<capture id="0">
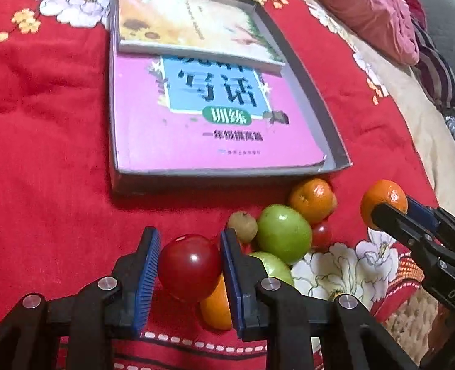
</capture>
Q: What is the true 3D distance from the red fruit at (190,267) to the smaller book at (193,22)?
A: 11.1 inches
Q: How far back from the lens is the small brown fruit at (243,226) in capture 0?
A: 7.5 inches
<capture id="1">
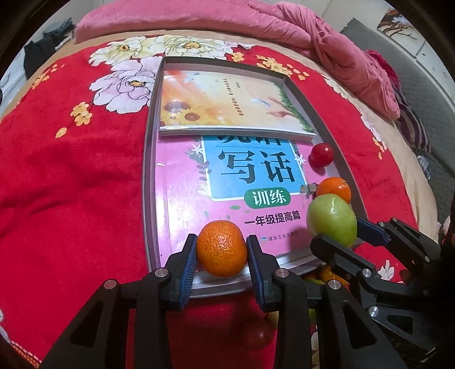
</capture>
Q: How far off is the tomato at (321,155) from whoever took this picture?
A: 7.4 inches
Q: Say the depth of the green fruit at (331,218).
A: 4.2 inches
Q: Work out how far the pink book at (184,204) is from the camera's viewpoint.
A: 5.6 inches
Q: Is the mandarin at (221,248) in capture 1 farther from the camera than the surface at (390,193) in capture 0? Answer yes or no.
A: no
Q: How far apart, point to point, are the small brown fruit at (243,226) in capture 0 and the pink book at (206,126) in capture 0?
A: 3.6 inches
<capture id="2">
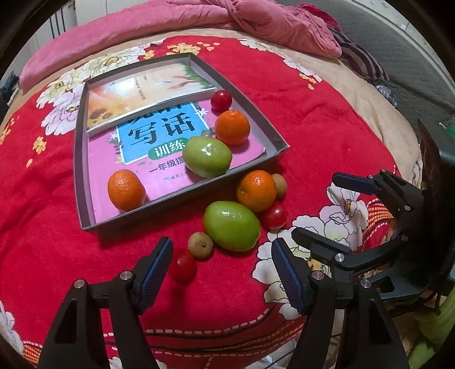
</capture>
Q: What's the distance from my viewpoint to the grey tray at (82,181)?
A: 5.6 inches
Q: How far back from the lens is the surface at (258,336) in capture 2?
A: 5.2 inches
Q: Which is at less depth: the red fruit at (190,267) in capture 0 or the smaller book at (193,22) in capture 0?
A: the red fruit
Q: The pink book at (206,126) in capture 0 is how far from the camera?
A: 8.6 inches
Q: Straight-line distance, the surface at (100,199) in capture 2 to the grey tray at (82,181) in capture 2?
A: 1.1 inches
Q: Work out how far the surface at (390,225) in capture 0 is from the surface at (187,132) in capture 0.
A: 6.9 inches
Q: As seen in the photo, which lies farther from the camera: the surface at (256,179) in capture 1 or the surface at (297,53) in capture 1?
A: the surface at (297,53) in capture 1
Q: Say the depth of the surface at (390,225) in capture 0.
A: 6.2 inches
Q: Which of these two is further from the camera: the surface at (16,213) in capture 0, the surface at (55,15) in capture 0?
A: the surface at (55,15) in capture 0
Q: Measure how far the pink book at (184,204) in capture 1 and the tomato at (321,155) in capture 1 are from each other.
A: 6.7 inches
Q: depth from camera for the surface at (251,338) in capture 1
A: 4.1 inches
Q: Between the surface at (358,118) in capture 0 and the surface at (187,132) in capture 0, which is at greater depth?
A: the surface at (358,118) in capture 0
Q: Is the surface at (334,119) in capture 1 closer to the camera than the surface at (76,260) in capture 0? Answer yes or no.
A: no
